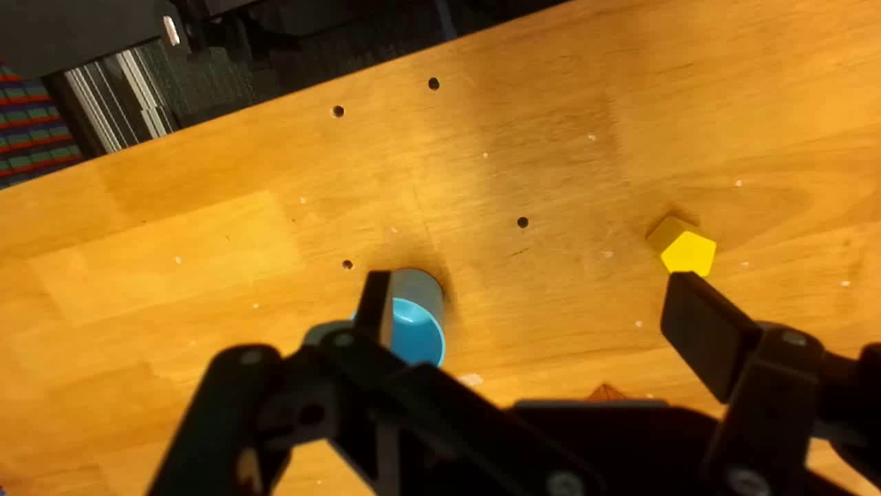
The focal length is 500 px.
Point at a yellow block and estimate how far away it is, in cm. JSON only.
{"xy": [680, 243], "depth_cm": 39.2}
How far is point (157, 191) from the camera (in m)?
0.47
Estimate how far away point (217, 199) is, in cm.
46.2
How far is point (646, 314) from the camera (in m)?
0.45
